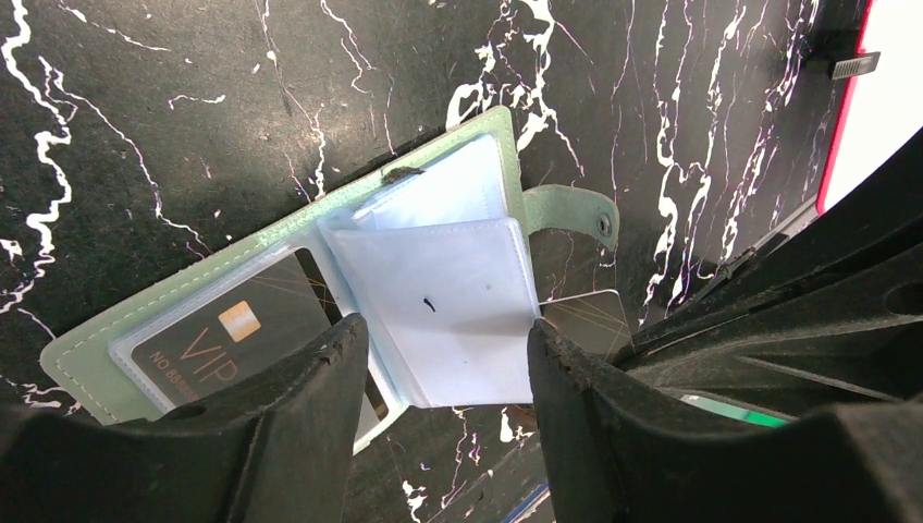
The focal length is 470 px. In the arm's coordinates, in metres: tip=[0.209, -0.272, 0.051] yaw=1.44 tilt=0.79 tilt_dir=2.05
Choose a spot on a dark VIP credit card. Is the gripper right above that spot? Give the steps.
Dark VIP credit card: pixel (267, 316)
Where the gripper would land: (445, 322)
Offset right in the picture ≈ -0.046 m
Offset up in the picture ≈ 0.006 m
Picture right, in the arm's axes = (cos(yaw), sin(yaw)) = (cos(1.44), sin(1.44)) = (0.130, 0.991)
Picture up, in the arm's axes = (-sin(yaw), cos(yaw)) = (-0.991, 0.130)
Move = offset right * picture right + offset up * picture up = -0.046 * (0.130, 0.991) + 0.006 * (-0.991, 0.130) = (-0.012, -0.045) m
Goal = tip + move = (0.209, -0.272) + (-0.012, -0.045) = (0.197, -0.317) m
Distance to move = sqrt((-0.012)^2 + (-0.045)^2) = 0.047 m
Lined up (within 0.02 m)? 0.047 >= 0.02, so no
